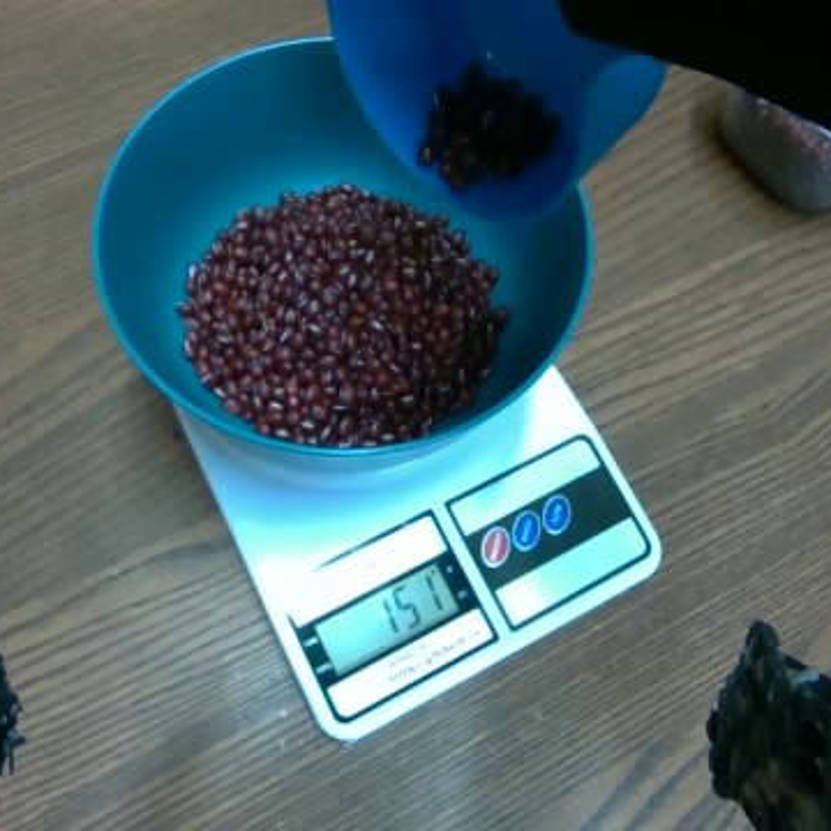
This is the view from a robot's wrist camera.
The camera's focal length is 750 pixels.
**Question:** How far ahead of your fingertips is the white scale @ (425, 557), counting only the way the gripper faces? Write numbers in words.
**Answer:** seventeen centimetres

**Question:** how far forward along the gripper's axis is the scoop @ (409, 42) relative to the finger tips
Write numbers in words.
**Answer:** seventeen centimetres

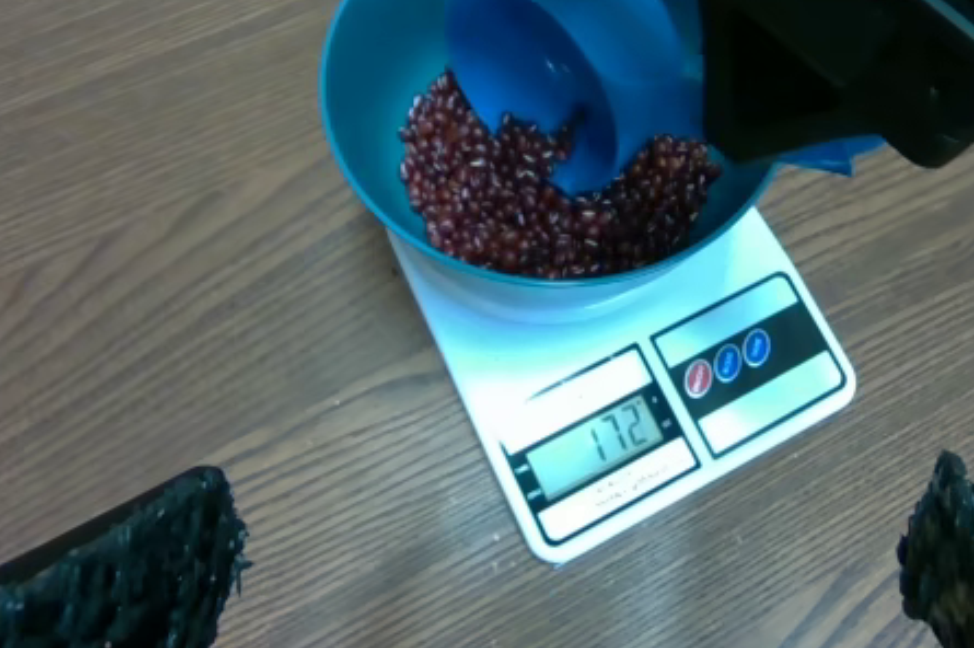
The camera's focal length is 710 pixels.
**Question:** How far ahead of your fingertips is the white scale @ (624, 401), counting only the way the gripper faces? Write numbers in words.
**Answer:** sixteen centimetres

**Question:** how far forward along the gripper's axis is the blue bowl @ (388, 51) relative to the finger tips
Write numbers in words.
**Answer:** twenty-two centimetres

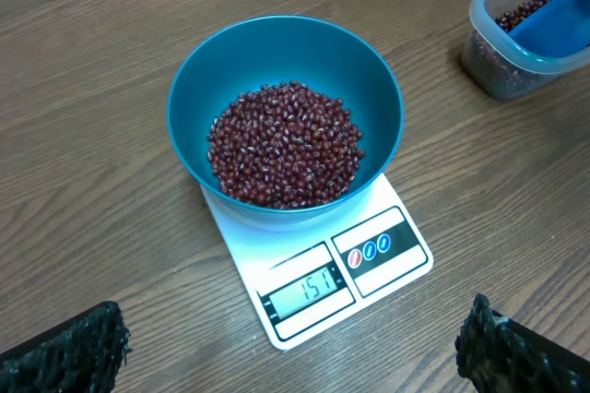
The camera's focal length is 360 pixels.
**Question:** How far ahead of your fingertips is the bowl @ (274, 49), counting only the way the gripper faces? Write numbers in words.
**Answer:** twenty-six centimetres

**Question:** how far forward along the gripper's axis is the display @ (316, 285) relative to the finger tips
Write numbers in words.
**Answer:** sixteen centimetres

